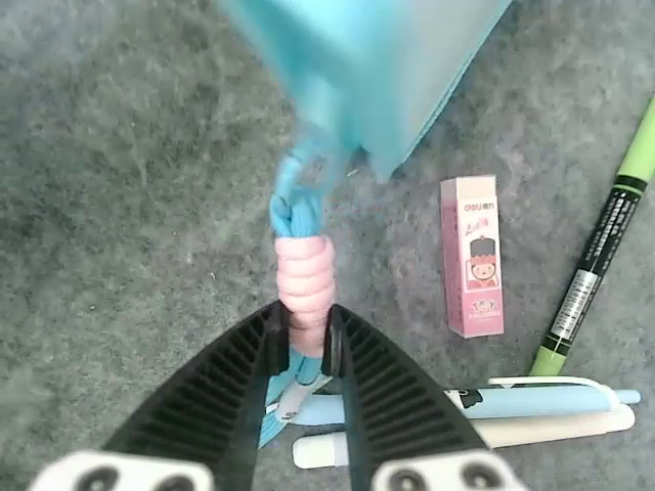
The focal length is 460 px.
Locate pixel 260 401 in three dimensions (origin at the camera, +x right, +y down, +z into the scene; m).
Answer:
(-0.018, 0.036, 0.106)

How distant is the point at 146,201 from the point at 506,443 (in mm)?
166

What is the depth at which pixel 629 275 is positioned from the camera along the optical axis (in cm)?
19.5

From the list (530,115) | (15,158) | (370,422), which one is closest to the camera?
(370,422)

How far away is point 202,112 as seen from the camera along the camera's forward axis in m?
0.167

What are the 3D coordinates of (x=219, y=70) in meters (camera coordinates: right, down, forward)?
(-0.042, -0.064, 0.167)

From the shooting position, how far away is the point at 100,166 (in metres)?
0.164

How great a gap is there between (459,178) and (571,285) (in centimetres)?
6.8

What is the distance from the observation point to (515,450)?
19.2 centimetres

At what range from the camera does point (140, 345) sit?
6.68 inches

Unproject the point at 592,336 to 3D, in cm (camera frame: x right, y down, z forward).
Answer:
(10.7, 3.8, 19.4)

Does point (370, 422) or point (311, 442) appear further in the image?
point (311, 442)

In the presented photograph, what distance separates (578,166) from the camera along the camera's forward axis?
0.618 ft

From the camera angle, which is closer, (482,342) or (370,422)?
(370,422)

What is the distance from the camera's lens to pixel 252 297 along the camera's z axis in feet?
0.570

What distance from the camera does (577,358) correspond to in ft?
0.635

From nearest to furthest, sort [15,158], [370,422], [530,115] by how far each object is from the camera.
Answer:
1. [370,422]
2. [15,158]
3. [530,115]

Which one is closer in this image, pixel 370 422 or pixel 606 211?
pixel 370 422

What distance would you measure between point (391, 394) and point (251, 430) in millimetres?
30

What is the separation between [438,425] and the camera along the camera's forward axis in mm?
87

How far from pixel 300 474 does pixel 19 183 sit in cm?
14.8

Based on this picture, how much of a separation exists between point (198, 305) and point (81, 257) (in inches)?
1.73

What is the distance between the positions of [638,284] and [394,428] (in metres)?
0.160
